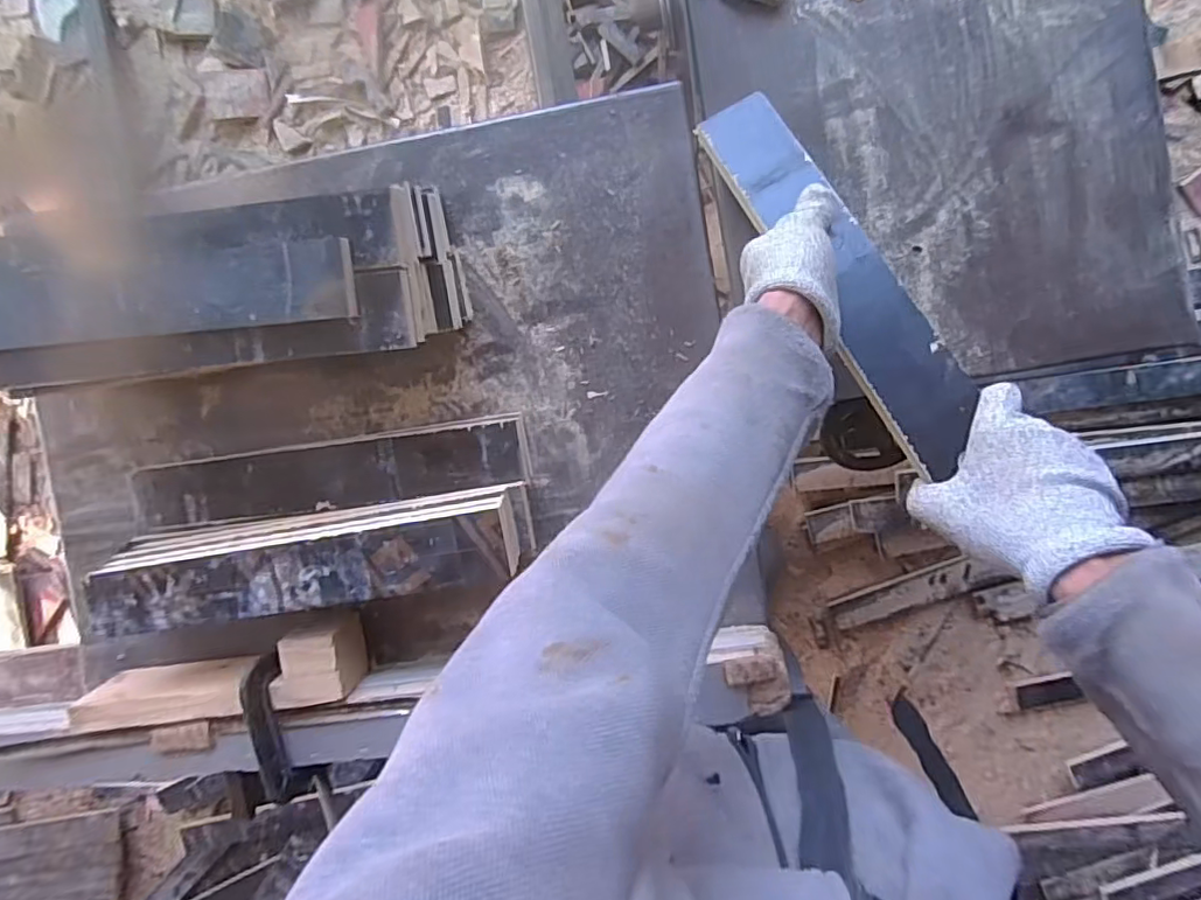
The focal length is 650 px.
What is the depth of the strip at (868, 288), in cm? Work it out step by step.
Edges: (730, 105), (961, 454)
Actual span ≈ 32.5 cm
Span in the image = √((961 - 730)² + (454 - 105)²) = 419 px
Depth = focal length · actual span / span in the image = 650 · 32.5 / 419 = 50.4 cm
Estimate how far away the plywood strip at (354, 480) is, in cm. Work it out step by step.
Edges: (136, 502), (527, 448)
Actual span ≈ 38.4 cm
Span in the image = √((527 - 136)² + (502 - 448)²) = 395 px
Depth = focal length · actual span / span in the image = 650 · 38.4 / 395 = 63.2 cm
